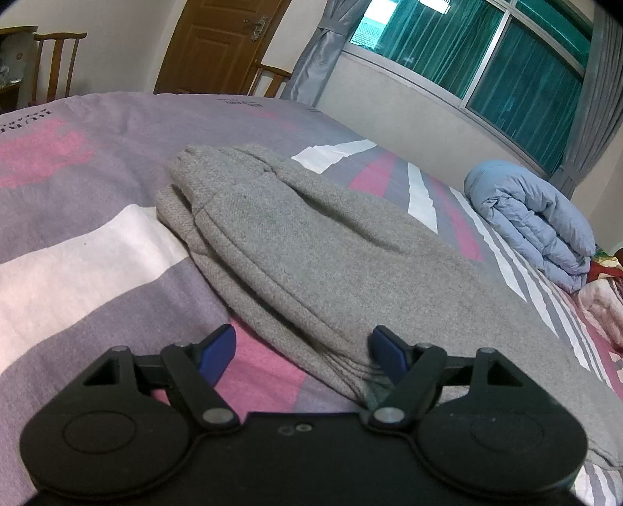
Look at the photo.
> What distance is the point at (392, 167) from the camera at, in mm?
741
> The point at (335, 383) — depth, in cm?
12.8
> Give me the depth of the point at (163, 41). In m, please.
1.399
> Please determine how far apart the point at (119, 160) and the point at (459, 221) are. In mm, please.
609
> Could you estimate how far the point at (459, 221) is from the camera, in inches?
22.1
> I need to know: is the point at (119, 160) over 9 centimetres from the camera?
yep
